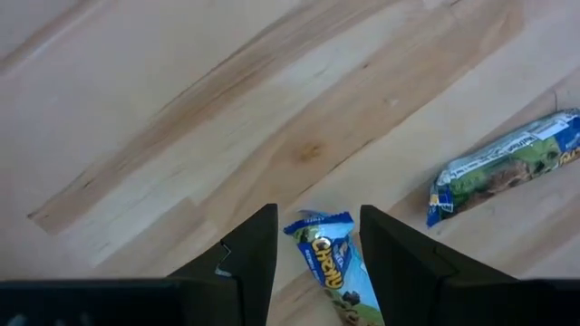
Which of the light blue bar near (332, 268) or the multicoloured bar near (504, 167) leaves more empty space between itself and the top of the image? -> the light blue bar
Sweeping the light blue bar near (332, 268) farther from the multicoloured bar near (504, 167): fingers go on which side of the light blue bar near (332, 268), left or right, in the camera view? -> right
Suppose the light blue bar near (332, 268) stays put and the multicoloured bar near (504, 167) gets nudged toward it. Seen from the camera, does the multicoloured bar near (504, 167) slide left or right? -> left
